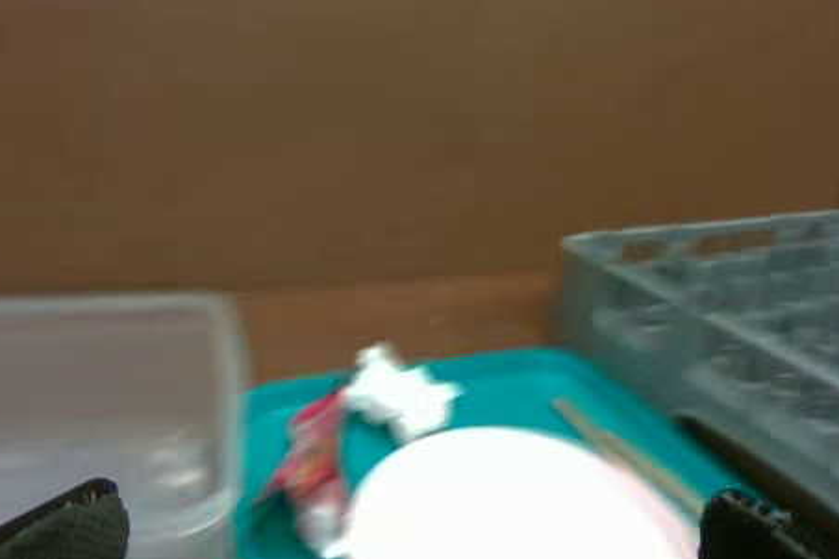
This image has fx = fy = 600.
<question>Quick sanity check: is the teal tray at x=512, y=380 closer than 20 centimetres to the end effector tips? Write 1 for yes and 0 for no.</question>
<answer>0</answer>
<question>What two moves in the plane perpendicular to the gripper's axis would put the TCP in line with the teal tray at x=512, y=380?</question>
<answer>right: 7.8 centimetres; down: 20.4 centimetres</answer>
